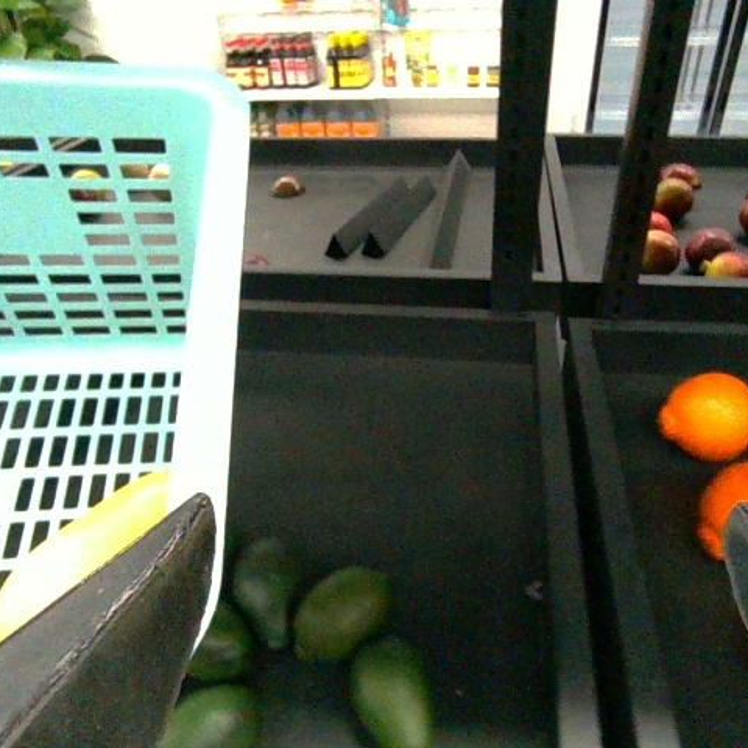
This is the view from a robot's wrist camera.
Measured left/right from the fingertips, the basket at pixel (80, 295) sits 0.224 meters to the left.
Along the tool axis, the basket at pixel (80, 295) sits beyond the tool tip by 0.291 meters.
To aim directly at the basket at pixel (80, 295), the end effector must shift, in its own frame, down.
